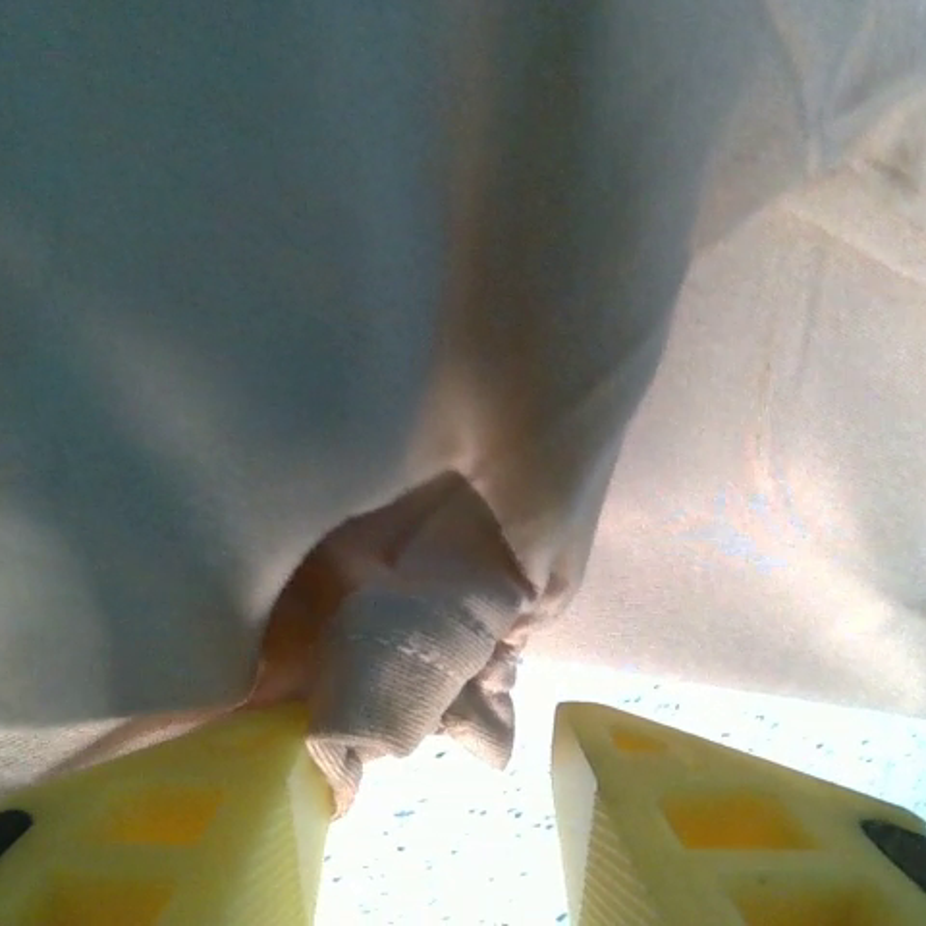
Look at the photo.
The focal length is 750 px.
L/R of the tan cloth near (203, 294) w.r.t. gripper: left
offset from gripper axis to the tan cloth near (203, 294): 2.7 cm left, then 5.2 cm up
